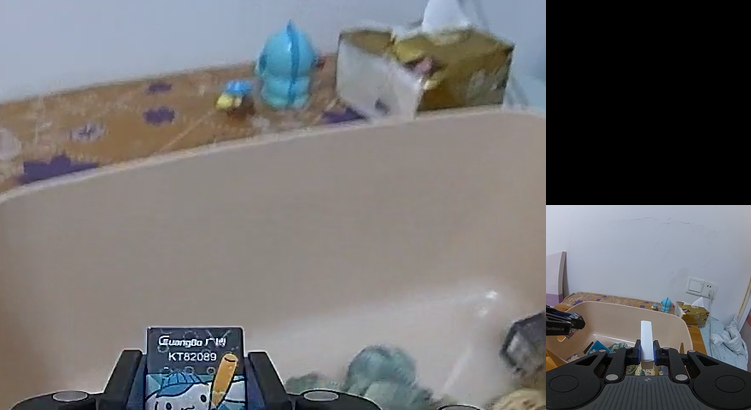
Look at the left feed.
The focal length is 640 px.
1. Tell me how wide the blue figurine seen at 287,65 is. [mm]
Approx. 48 mm.
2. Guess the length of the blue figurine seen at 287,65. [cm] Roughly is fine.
Approx. 8 cm.
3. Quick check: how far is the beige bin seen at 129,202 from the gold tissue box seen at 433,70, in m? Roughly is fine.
Approx. 0.32 m.
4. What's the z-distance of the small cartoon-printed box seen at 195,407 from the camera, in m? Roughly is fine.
Approx. 0.13 m.
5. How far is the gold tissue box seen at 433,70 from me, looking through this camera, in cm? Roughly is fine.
Approx. 47 cm.
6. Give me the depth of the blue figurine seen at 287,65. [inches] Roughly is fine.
Approx. 20 in.
